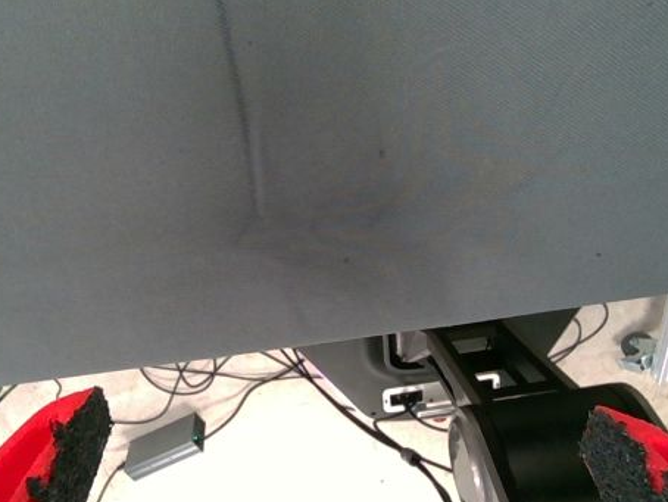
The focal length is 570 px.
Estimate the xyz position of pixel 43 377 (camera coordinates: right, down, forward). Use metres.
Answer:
(-0.127, 0.055, 0.238)

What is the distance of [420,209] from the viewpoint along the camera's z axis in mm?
225

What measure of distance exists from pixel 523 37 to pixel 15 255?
19.8 cm

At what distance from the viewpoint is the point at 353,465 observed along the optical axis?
62.15 inches

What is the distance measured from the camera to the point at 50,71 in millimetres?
181

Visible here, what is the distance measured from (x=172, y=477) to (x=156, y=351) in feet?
4.772

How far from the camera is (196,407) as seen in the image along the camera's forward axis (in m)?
1.403

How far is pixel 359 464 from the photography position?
158.2cm

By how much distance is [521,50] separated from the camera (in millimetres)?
201

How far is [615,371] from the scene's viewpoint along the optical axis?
151.3 cm

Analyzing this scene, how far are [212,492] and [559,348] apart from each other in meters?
1.016

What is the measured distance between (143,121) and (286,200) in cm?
5.8

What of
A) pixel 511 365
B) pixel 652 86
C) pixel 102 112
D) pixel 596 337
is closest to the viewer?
pixel 102 112

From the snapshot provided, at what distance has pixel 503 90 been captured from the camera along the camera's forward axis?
0.679 ft

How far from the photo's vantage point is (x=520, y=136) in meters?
0.216

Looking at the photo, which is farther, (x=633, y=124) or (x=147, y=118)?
(x=633, y=124)

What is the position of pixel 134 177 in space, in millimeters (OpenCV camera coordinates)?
(-72, -26, 202)

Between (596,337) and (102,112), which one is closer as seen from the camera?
(102,112)

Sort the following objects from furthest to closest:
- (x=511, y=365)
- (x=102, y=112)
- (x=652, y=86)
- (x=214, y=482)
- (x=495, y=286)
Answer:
(x=214, y=482)
(x=511, y=365)
(x=495, y=286)
(x=652, y=86)
(x=102, y=112)

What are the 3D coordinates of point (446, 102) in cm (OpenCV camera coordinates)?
(3.9, -5.2, 20.6)

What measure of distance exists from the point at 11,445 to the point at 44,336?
17.4 cm

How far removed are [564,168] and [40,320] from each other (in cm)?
21.5
